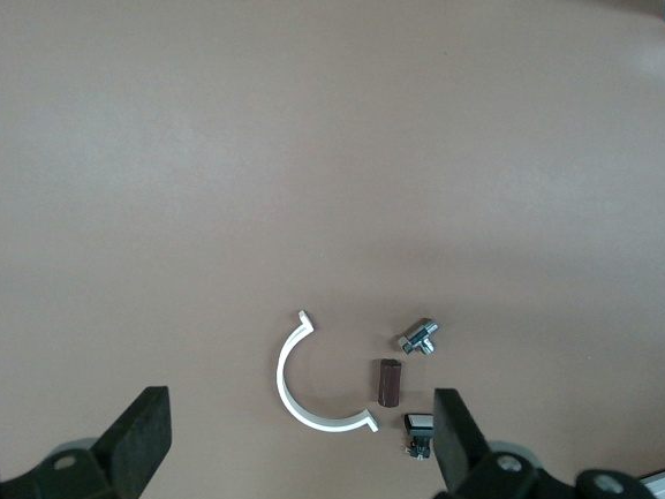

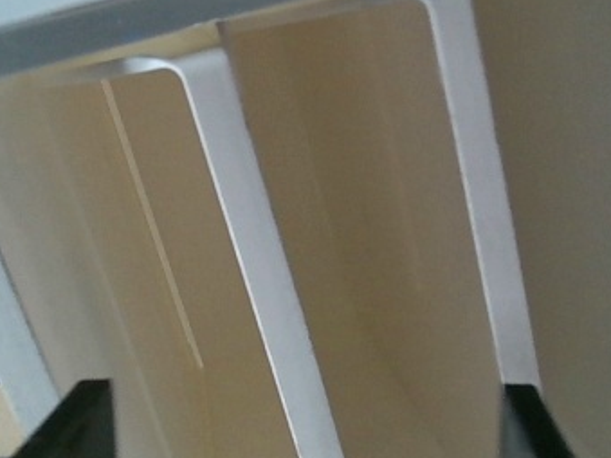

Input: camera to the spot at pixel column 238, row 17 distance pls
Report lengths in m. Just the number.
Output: 0.163
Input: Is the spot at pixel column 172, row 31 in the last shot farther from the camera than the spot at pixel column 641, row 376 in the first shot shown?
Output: no
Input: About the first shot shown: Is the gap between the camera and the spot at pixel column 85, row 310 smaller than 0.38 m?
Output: no
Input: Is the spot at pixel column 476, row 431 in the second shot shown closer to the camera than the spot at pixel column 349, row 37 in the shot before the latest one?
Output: yes
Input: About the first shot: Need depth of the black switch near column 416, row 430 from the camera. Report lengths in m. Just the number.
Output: 0.631
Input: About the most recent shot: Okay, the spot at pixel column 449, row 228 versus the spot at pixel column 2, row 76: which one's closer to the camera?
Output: spot at pixel column 2, row 76
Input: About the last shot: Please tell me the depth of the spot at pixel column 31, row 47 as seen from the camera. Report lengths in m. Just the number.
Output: 0.156
